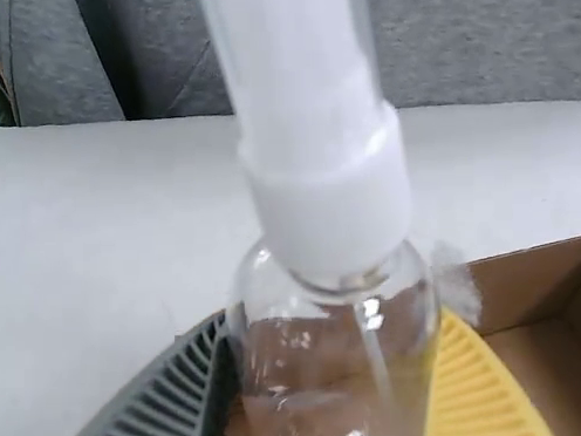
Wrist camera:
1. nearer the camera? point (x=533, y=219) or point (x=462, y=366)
point (x=462, y=366)
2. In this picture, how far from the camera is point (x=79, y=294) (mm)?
233 millimeters
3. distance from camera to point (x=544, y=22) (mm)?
274 millimeters
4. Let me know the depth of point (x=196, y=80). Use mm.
320 millimeters
